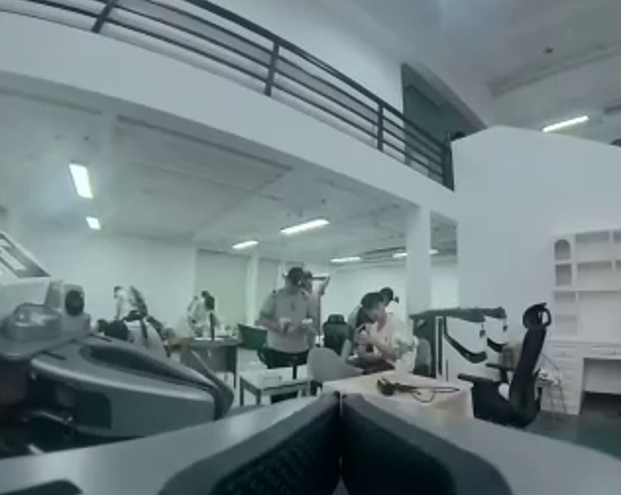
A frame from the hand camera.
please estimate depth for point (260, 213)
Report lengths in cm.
495

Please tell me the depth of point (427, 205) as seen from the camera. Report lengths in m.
3.78

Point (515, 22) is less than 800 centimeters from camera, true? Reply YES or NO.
YES

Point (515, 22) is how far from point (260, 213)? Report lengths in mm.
6042

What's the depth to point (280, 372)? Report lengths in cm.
275

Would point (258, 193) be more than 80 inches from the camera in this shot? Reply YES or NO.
YES

